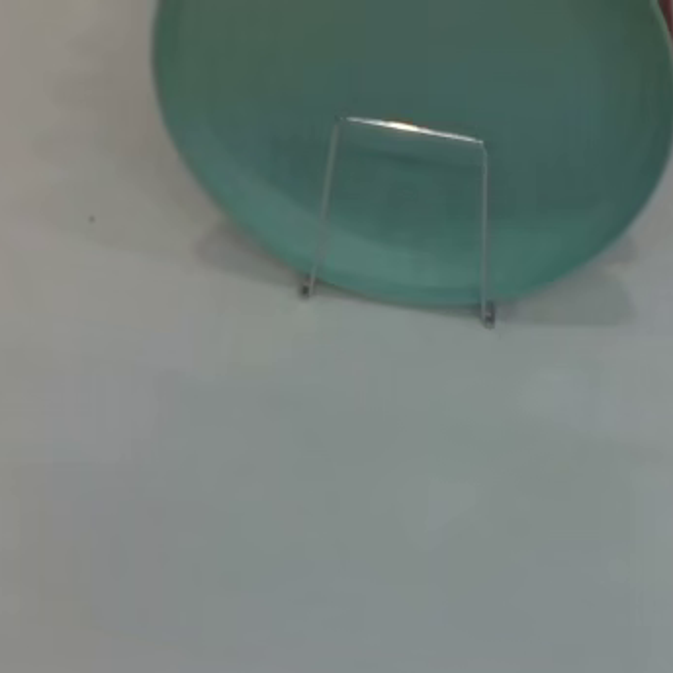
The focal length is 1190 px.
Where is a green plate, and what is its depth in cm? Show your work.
Position in the image: (411, 118)
Edges: (184, 162), (668, 162)
Size in the image = 668 - 184 = 484 px
Physical size ≈ 21.1 cm
Depth = focal length · physical size / size in the image = 1190 · 21.1 / 484 = 51.9 cm
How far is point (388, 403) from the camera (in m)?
0.520
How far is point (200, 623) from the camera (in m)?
0.462
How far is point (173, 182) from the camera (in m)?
0.575
